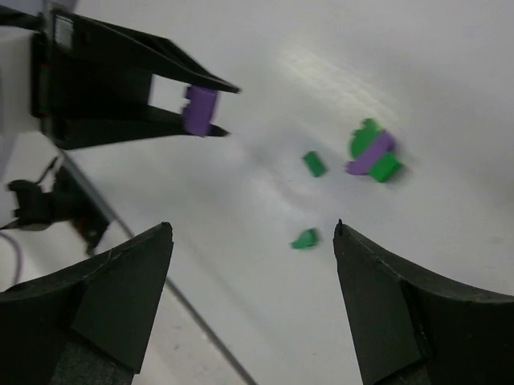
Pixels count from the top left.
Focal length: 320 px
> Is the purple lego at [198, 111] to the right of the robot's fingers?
no
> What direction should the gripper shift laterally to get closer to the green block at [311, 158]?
right
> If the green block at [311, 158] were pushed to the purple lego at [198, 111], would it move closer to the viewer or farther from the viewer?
closer
